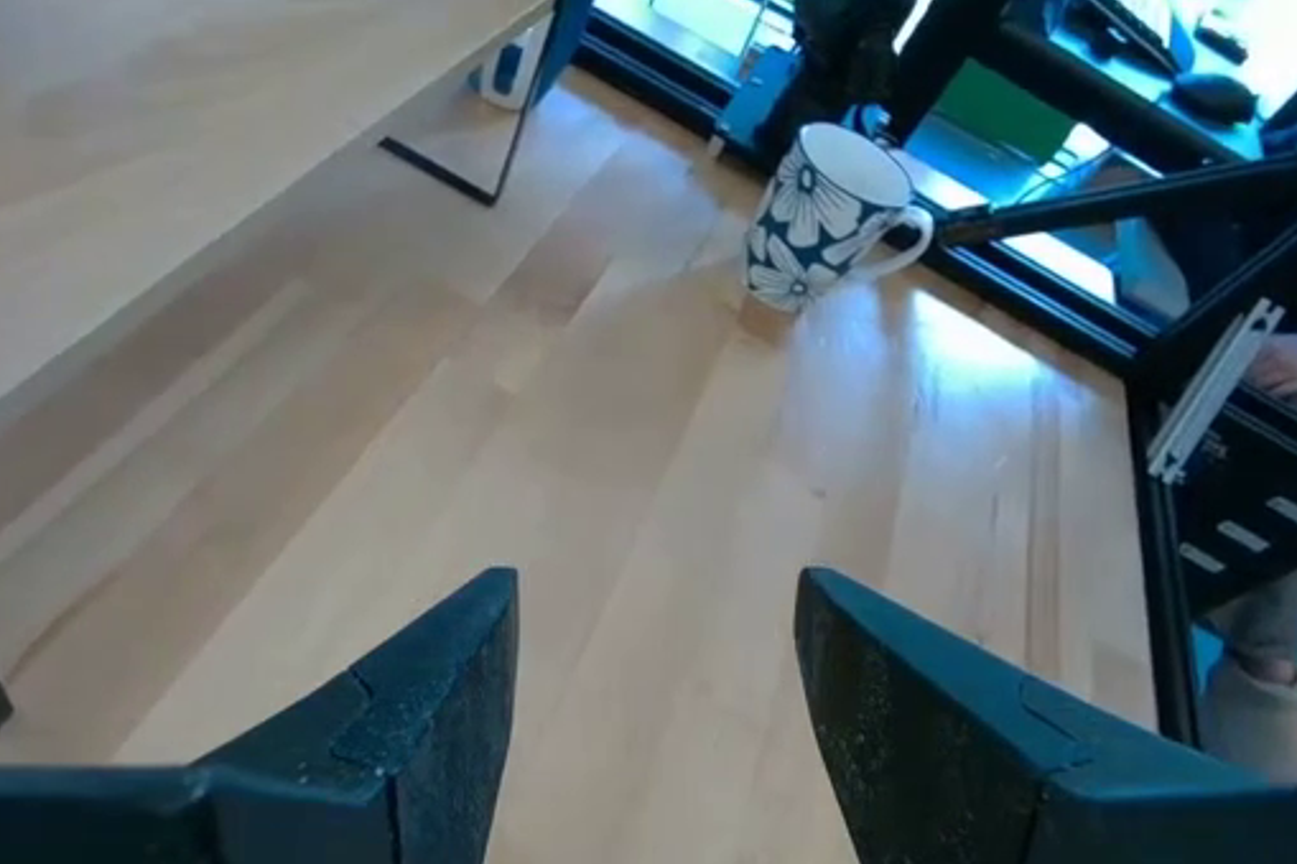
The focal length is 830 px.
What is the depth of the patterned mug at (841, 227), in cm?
55.0
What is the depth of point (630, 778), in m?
0.361
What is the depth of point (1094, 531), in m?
0.580
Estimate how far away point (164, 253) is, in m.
0.251
